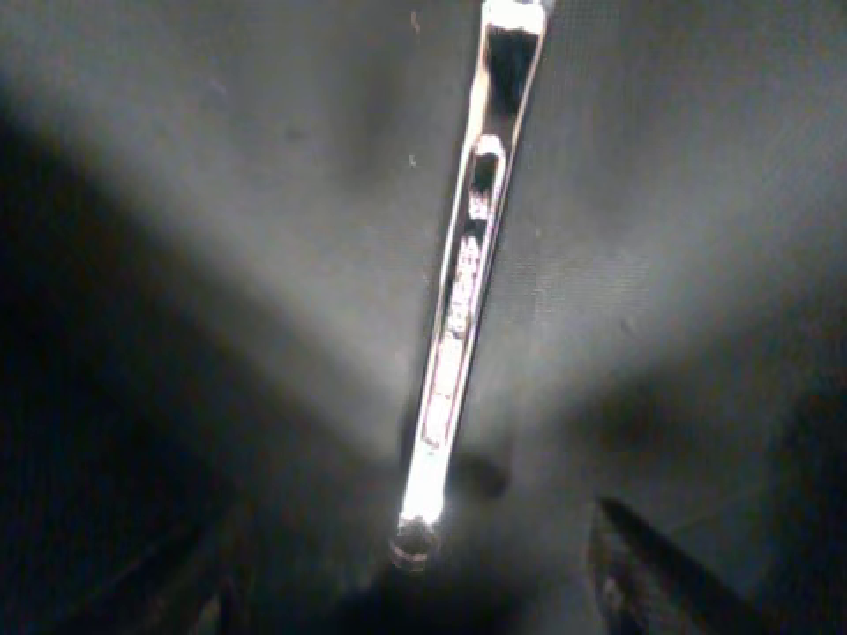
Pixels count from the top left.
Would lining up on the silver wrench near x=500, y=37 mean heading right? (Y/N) Y
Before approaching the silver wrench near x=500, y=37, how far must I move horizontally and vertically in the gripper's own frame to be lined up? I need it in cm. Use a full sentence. The alignment correction needed for the silver wrench near x=500, y=37 in the gripper's own frame is 1.4 centimetres right and 7.4 centimetres up.
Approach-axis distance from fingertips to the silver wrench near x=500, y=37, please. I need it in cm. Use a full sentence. The forward offset of the silver wrench near x=500, y=37 from the gripper's fingertips along the tool axis is 3.7 centimetres.
